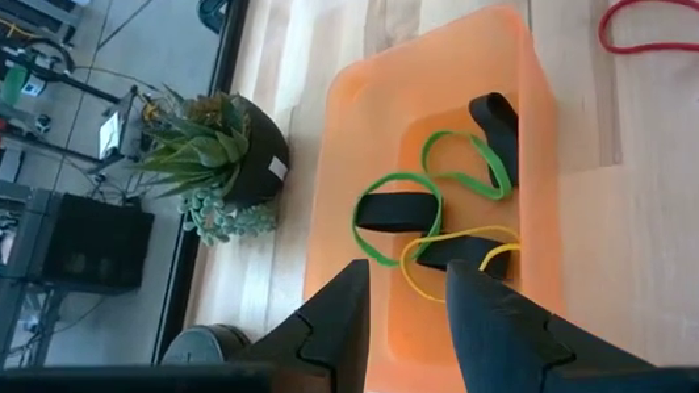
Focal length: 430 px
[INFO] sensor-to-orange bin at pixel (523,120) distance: 0.176 metres
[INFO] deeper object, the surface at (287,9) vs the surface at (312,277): the surface at (287,9)
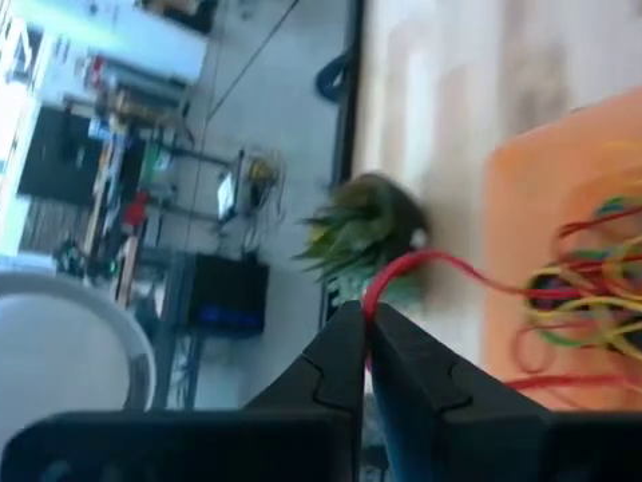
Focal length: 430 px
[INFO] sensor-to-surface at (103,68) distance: 3.892 metres
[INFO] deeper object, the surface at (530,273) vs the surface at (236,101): the surface at (236,101)
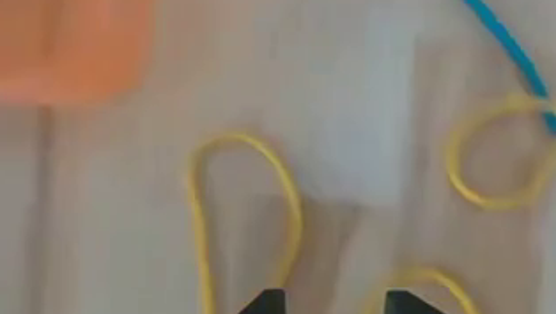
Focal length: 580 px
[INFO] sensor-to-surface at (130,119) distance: 0.160 metres
